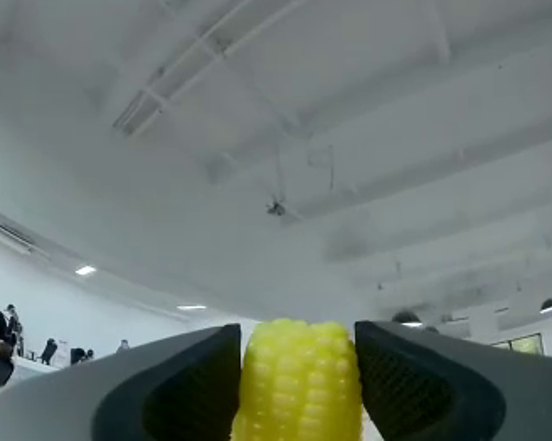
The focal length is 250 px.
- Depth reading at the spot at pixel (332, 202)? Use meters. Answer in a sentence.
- The camera is separated from the spot at pixel (332, 202) by 3.5 meters.
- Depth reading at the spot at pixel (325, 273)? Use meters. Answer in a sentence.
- The camera is separated from the spot at pixel (325, 273) by 5.2 meters.
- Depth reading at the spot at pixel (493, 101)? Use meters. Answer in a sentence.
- The camera is separated from the spot at pixel (493, 101) by 1.9 meters.
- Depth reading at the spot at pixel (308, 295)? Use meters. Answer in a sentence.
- The camera is separated from the spot at pixel (308, 295) by 4.6 meters.
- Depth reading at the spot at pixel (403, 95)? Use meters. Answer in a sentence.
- The camera is separated from the spot at pixel (403, 95) by 1.9 meters.
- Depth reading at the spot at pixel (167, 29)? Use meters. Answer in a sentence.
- The camera is separated from the spot at pixel (167, 29) by 1.4 meters.
